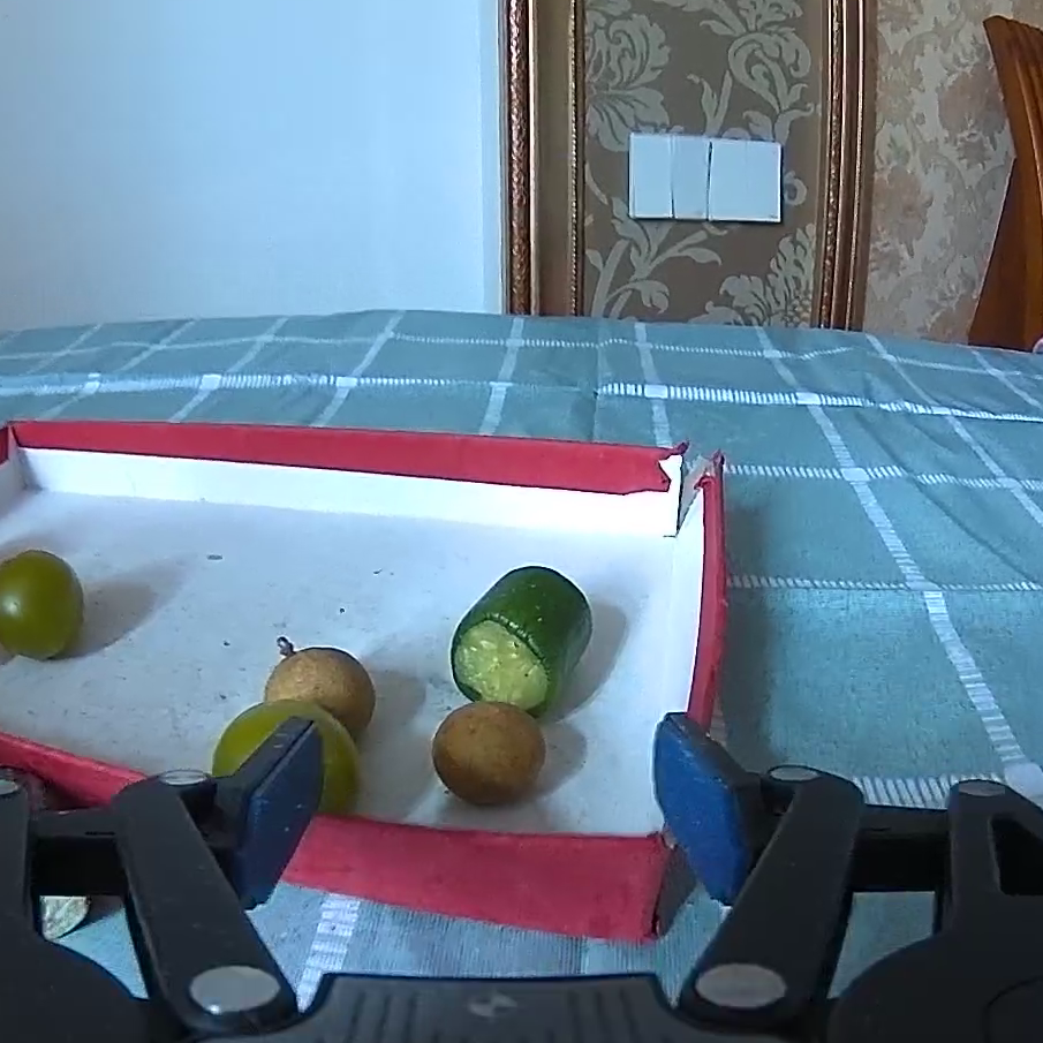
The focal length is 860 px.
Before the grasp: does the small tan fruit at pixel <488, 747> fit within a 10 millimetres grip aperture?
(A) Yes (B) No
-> B
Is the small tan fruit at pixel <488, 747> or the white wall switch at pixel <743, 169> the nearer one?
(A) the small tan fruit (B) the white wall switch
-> A
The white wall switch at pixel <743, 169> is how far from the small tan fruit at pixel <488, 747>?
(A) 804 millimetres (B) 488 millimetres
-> A
